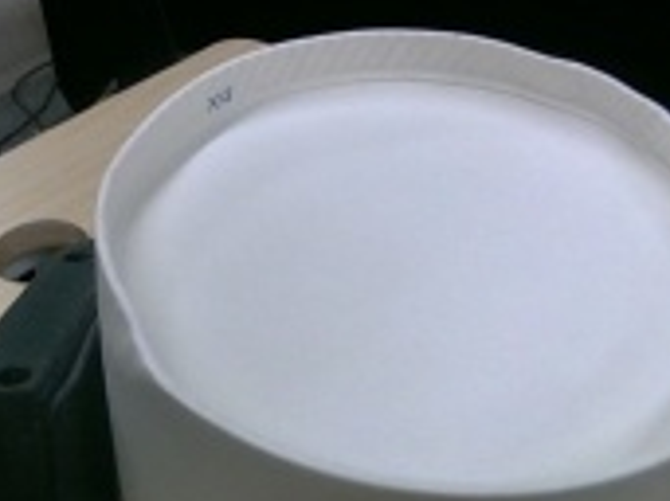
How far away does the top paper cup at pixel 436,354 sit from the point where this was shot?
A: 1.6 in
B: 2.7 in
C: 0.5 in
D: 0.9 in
B
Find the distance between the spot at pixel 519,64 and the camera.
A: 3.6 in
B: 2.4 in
A
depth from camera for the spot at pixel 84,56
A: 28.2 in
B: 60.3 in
B
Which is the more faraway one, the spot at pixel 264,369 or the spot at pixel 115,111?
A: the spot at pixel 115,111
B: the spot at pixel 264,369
A
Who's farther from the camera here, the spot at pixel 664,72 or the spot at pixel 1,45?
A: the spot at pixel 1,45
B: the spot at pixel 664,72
A
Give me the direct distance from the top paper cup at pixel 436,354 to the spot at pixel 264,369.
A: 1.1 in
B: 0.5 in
B
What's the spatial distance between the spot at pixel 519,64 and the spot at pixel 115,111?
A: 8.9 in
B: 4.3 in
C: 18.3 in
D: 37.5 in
C
